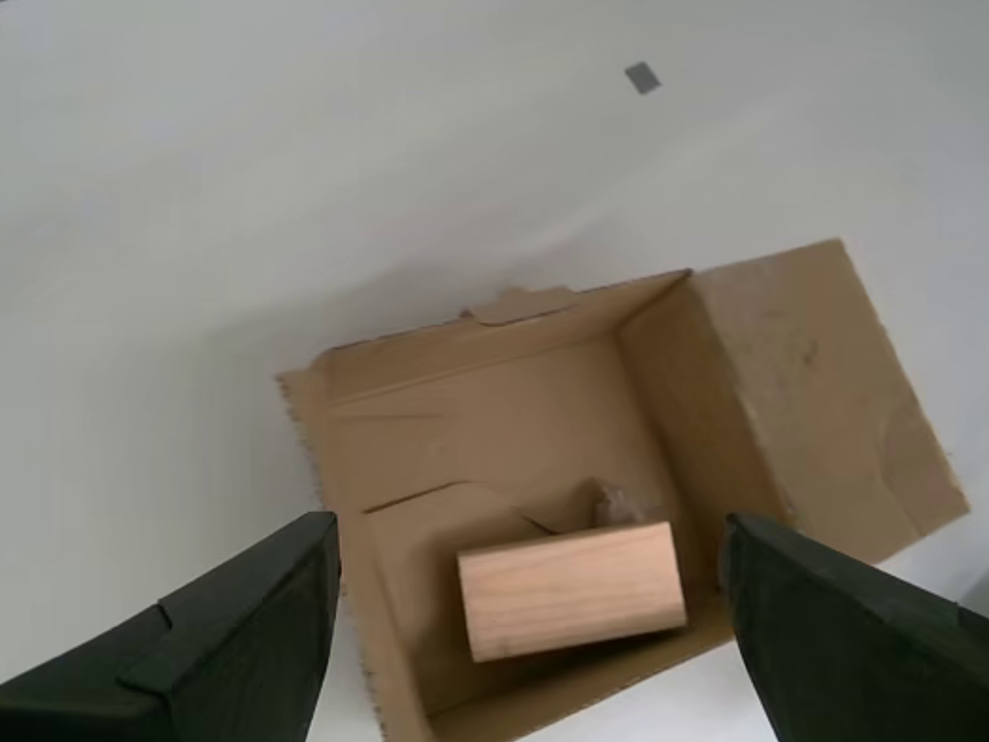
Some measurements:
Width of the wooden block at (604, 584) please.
about 0.060 meters

